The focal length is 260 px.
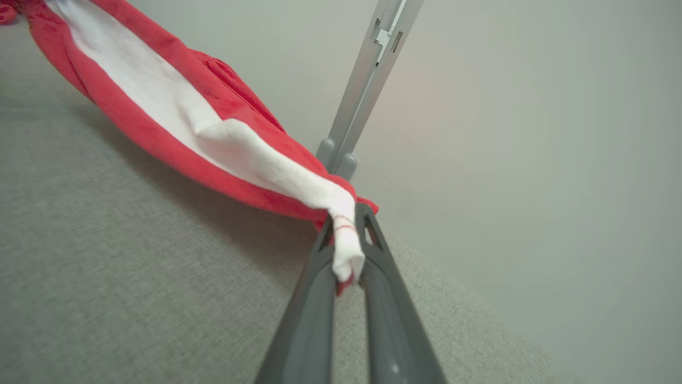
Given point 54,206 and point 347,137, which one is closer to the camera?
point 54,206

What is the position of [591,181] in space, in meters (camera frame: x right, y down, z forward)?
(0.394, -0.015, 0.402)

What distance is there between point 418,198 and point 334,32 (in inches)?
15.20

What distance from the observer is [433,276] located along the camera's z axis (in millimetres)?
252

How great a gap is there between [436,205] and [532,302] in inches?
10.62

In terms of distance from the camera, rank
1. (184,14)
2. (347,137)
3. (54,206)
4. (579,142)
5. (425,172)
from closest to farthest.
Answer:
1. (54,206)
2. (579,142)
3. (425,172)
4. (347,137)
5. (184,14)

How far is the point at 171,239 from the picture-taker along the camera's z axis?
164 millimetres

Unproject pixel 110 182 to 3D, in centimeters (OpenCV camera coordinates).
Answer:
(-15.8, -0.6, 17.6)

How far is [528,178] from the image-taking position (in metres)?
0.447

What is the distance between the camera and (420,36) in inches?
17.92

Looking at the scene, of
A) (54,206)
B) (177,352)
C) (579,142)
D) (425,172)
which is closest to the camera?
(177,352)

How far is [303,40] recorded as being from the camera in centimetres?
58.0

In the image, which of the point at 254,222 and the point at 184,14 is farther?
the point at 184,14

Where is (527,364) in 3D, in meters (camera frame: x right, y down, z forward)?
(0.157, 0.146, 0.216)

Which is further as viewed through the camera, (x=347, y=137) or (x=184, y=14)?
(x=184, y=14)

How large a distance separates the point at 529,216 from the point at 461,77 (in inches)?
10.84

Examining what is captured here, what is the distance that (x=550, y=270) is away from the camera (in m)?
0.482

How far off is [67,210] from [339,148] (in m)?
0.521

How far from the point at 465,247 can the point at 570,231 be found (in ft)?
0.589

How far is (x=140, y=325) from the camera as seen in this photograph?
0.127m

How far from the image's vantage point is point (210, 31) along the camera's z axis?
72.0cm

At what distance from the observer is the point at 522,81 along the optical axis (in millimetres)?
403

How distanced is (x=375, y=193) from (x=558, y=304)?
1.379 ft
